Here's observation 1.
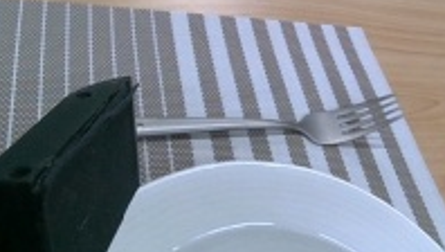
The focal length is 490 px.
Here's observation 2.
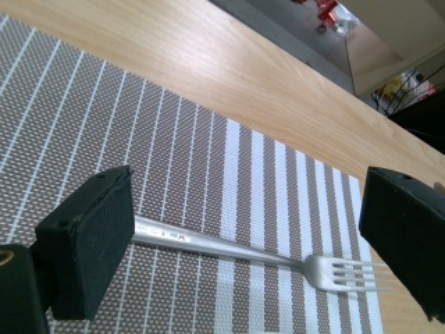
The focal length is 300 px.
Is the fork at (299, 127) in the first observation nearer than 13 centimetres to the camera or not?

No

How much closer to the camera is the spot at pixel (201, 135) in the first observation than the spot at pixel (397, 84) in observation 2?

175.5 centimetres

